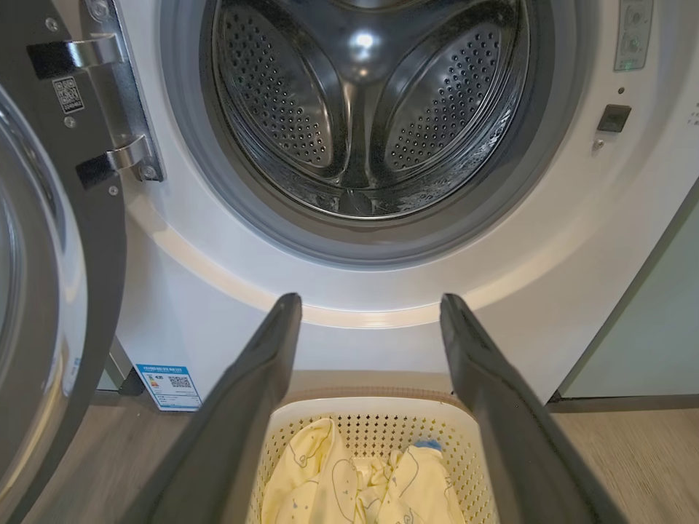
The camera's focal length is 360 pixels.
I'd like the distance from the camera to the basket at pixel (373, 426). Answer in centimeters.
The depth is 47.1 cm.

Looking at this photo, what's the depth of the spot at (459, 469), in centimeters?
Its depth is about 44.5 cm.

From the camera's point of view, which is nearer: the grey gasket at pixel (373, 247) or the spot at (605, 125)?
The closer one is the spot at (605, 125).

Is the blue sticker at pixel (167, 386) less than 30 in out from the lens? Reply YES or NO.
YES

